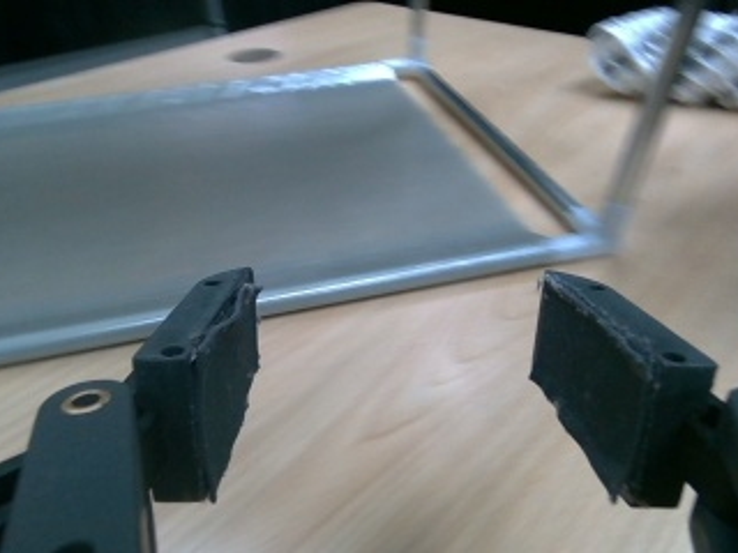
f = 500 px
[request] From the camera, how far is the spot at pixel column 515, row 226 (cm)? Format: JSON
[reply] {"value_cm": 24.9}
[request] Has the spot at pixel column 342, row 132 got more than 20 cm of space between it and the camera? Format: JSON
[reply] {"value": true}
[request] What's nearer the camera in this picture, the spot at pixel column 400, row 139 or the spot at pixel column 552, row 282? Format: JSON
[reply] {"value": "spot at pixel column 552, row 282"}
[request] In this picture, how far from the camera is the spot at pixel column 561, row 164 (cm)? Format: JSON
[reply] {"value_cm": 29.9}
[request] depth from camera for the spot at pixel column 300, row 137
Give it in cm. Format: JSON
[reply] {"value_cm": 33.6}
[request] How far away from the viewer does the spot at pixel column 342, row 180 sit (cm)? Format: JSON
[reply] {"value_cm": 28.8}
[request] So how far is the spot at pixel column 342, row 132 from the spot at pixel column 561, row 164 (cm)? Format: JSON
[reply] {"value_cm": 14.1}
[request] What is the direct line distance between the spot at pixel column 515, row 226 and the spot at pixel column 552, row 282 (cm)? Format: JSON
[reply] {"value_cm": 15.8}
